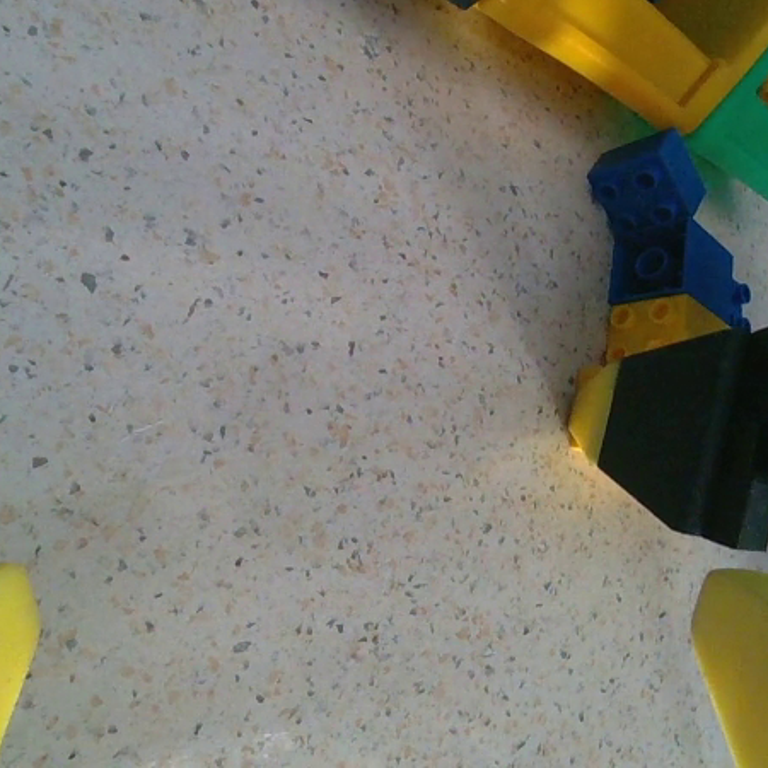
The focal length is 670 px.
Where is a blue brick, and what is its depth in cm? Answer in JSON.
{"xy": [657, 263], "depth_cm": 26.2}
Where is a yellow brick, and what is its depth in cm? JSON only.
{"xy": [654, 323], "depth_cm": 25.1}
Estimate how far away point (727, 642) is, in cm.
8.6
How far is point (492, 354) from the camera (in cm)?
22.4
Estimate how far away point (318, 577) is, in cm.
17.4
